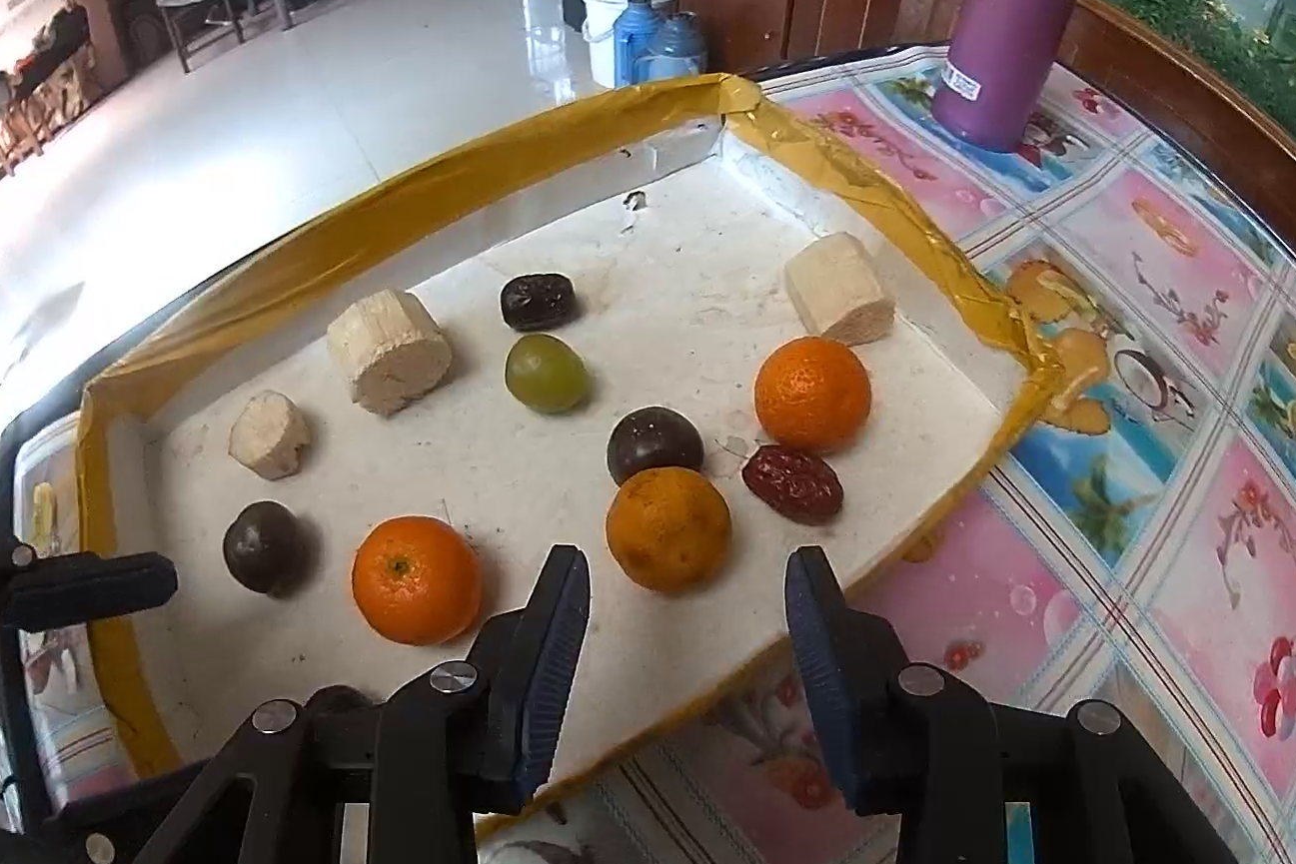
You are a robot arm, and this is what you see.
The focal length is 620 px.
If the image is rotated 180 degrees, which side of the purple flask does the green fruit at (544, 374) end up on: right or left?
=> right
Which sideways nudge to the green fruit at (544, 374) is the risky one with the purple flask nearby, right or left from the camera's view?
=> right
